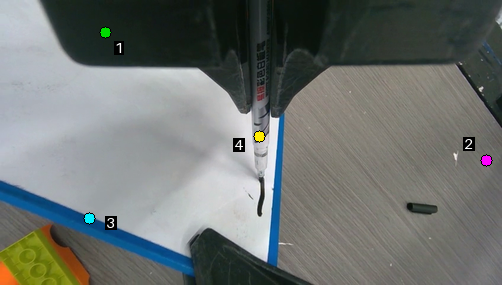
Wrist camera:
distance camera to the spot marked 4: 15cm
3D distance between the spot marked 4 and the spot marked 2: 44cm
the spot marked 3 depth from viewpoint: 11cm
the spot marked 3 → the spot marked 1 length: 10cm
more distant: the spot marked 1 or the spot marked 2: the spot marked 2
